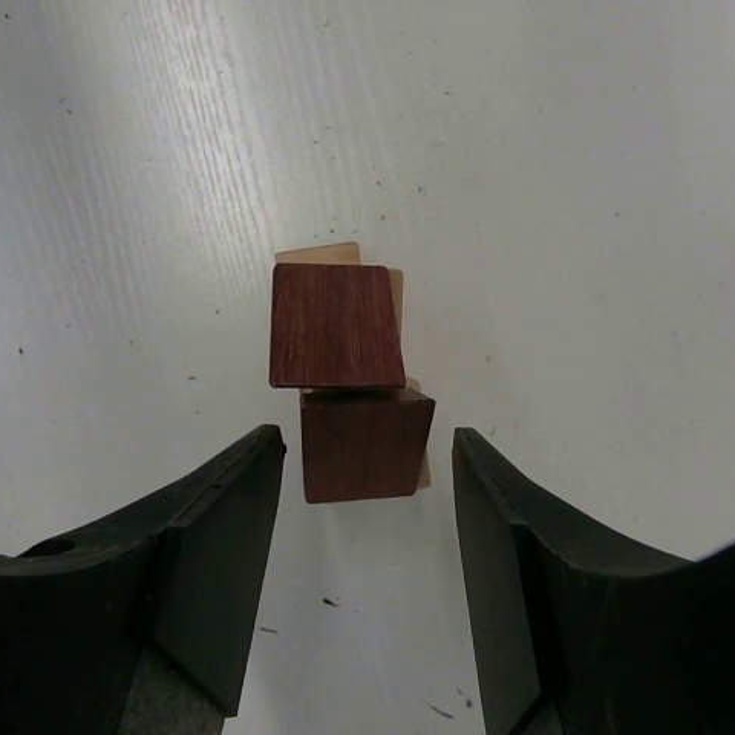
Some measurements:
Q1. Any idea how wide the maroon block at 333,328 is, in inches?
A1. Approx. 1.2 in

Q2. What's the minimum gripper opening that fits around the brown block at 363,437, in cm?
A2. Approx. 3.0 cm

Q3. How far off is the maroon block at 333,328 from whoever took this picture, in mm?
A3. Approx. 146 mm

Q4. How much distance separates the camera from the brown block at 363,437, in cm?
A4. Approx. 14.4 cm

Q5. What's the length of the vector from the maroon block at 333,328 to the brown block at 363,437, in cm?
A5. Approx. 2.7 cm

